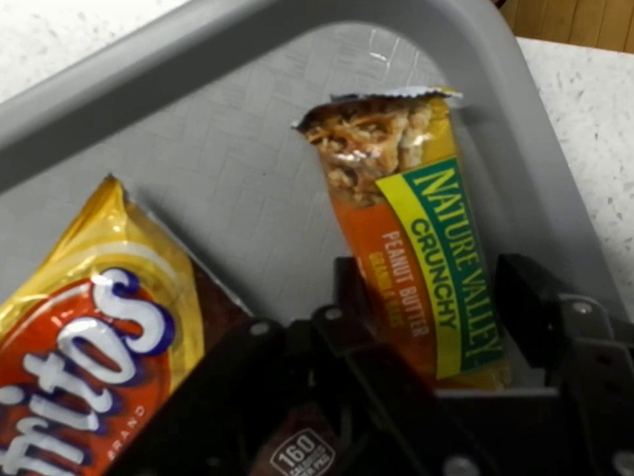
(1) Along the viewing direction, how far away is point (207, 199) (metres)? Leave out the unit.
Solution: 0.170
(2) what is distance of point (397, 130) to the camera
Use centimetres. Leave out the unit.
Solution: 13.7
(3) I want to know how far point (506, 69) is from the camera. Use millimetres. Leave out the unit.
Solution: 143
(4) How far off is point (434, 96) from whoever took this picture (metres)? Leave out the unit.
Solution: 0.136
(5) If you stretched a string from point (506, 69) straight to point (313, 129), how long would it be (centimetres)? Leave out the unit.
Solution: 6.2
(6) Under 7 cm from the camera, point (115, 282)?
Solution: No.
